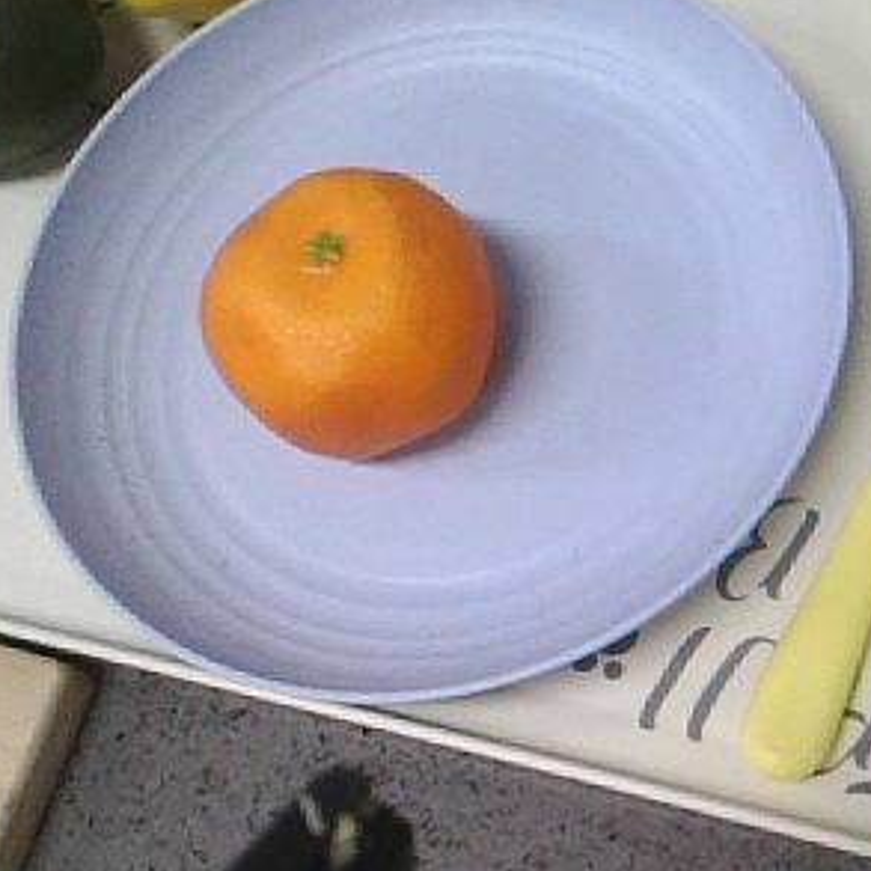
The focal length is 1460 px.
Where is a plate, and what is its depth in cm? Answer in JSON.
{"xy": [634, 156], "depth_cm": 41.7}
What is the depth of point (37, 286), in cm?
39.8
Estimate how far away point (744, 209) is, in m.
0.40
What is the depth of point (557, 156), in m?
0.42
